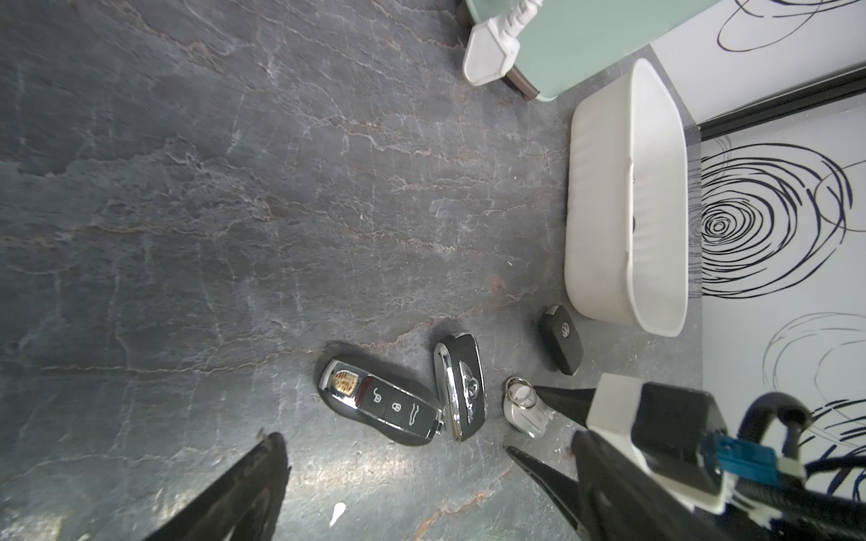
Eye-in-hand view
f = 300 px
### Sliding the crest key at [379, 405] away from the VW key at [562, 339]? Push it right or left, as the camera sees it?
left

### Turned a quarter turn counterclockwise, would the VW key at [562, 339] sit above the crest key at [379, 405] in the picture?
yes

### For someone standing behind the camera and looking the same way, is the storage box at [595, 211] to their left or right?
right

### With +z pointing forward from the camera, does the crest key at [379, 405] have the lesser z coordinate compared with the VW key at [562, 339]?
yes

